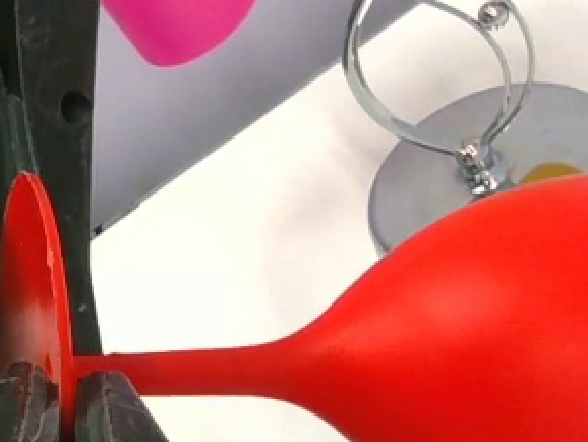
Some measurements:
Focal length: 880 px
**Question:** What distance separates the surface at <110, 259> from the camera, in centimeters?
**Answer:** 70.8 cm

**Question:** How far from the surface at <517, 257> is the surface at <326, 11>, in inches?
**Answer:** 24.4 in

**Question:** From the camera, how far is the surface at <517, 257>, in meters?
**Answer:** 0.173 m

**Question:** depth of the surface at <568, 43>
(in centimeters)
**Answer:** 61.3 cm

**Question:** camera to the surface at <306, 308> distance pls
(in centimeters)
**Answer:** 57.1 cm

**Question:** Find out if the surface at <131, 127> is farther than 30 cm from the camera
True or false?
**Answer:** true

